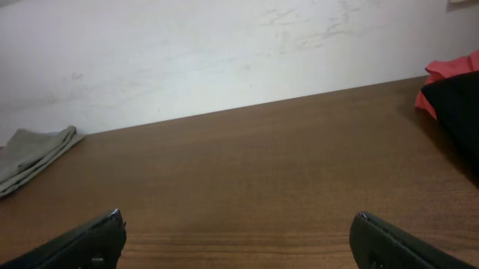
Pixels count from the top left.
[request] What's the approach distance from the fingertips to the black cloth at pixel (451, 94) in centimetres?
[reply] 29.8 centimeters
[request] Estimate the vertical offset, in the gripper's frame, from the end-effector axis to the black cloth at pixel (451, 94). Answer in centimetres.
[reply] 2.9 centimeters down
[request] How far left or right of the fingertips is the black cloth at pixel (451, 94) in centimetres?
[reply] 33.3 centimeters to the right
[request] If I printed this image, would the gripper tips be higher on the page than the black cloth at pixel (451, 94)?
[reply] no
